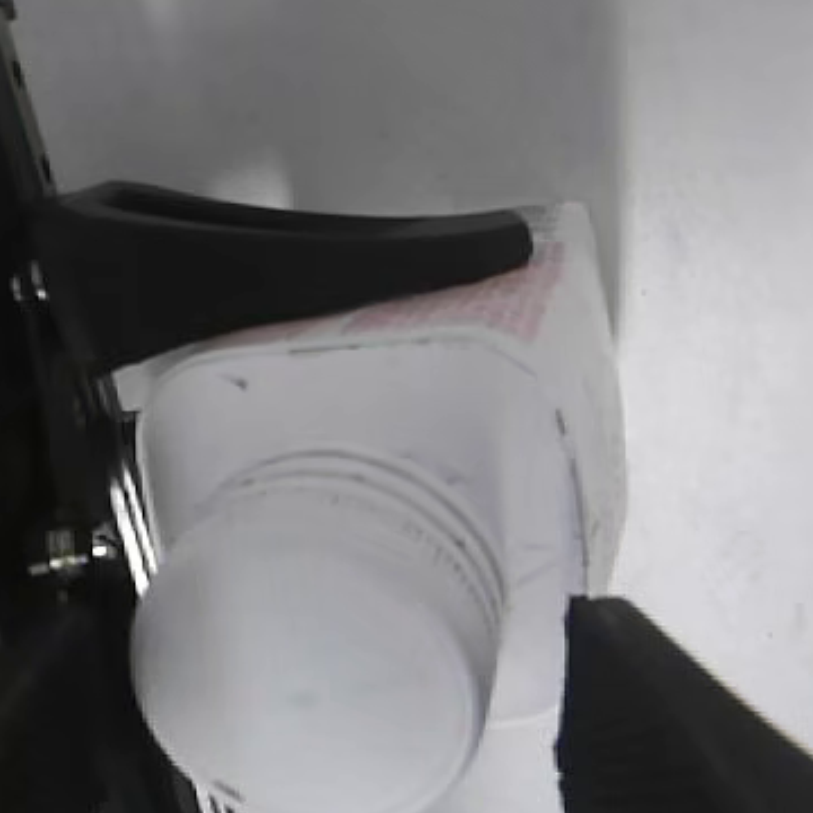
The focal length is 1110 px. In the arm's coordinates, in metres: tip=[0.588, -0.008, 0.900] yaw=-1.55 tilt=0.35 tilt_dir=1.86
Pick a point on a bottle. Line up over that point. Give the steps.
Bottle: pixel (387, 484)
Going straight down, the gripper lands at: (333, 686)
Gap right in the image: about 0.000 m
Gap up in the image: about 0.015 m
Image right, in the arm's axes = (cos(yaw), sin(yaw)) = (cos(-1.55), sin(-1.55)) = (0.021, -1.000)
Image up, in the arm's axes = (-sin(yaw), cos(yaw)) = (1.000, 0.021)
Move = gap right * image right + gap up * image up = 0.000 * (0.021, -1.000) + 0.015 * (1.000, 0.021) = (0.015, 0.000) m
Target = tip + move = (0.588, -0.008) + (0.015, 0.000) = (0.603, -0.008) m
Length of the move = sqrt(0.015^2 + 0.000^2) = 0.015 m
Already lined up (within 0.02 m)? 0.015 < 0.02, so yes
